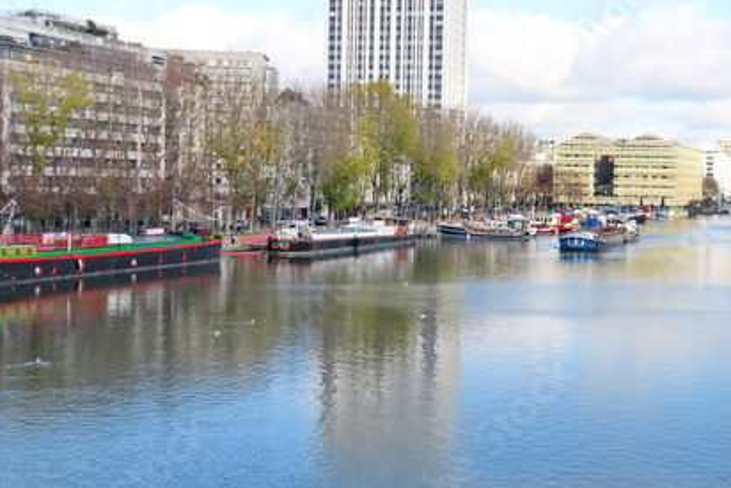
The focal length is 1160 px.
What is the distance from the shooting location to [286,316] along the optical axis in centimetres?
4909

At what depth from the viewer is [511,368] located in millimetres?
35231

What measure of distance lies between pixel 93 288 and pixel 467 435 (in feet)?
128

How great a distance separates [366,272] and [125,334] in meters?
30.8

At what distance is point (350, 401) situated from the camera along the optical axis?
1183 inches

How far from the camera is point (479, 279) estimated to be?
226ft

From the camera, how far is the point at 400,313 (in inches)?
1981

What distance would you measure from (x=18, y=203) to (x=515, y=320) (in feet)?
128

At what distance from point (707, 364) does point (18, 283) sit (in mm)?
36324

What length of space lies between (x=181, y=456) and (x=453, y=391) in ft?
29.8

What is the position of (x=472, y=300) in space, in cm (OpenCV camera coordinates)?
(520, 274, 5600)

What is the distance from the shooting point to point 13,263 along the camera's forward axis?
59.3 m

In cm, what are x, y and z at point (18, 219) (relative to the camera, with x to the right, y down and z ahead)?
(-1963, -145, 7143)

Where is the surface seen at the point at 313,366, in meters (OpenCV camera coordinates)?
(-1.49, 3.69, 35.90)

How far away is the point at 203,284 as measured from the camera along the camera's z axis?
64.2 metres

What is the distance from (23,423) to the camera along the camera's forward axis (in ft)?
92.5

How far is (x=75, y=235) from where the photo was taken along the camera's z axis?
2558 inches

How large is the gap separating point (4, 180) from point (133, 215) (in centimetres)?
792
